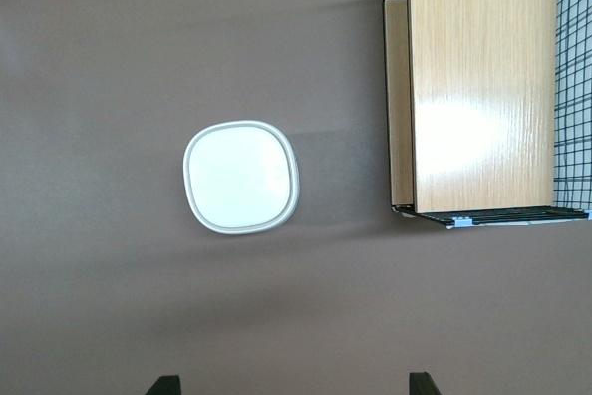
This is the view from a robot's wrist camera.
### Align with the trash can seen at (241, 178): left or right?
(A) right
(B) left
B

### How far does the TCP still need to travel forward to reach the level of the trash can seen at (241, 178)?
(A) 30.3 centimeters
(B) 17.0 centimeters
A

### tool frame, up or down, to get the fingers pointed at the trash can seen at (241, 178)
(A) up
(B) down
A

